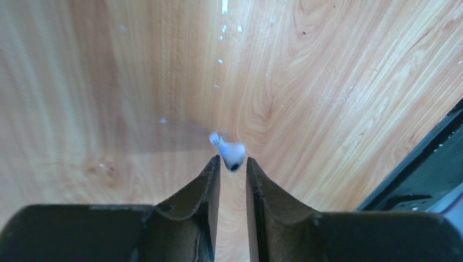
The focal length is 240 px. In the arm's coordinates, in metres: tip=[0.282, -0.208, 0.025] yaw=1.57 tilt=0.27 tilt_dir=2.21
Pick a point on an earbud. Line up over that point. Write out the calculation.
Earbud: at (232, 150)
Where the gripper would land: (228, 143)
Error right in the picture ≈ -0.001 m
Error up in the picture ≈ 0.005 m, after correcting for the viewing angle (in raw pixels, the point is below the landing spot)
Picture right, in the arm's axes = (cos(yaw), sin(yaw)) = (cos(1.57), sin(1.57)) = (0.001, 1.000)
Picture up, in the arm's axes = (-sin(yaw), cos(yaw)) = (-1.000, 0.001)
Move = error right × picture right + error up × picture up = -0.001 × (0.001, 1.000) + 0.005 × (-1.000, 0.001) = (-0.005, -0.001) m
Target = tip + move = (0.282, -0.208) + (-0.005, -0.001) = (0.277, -0.209) m
Distance to move = √((-0.005)² + (-0.001)²) = 0.005 m
Lined up to begin with (within 0.02 m)? 0.005 < 0.02, so yes
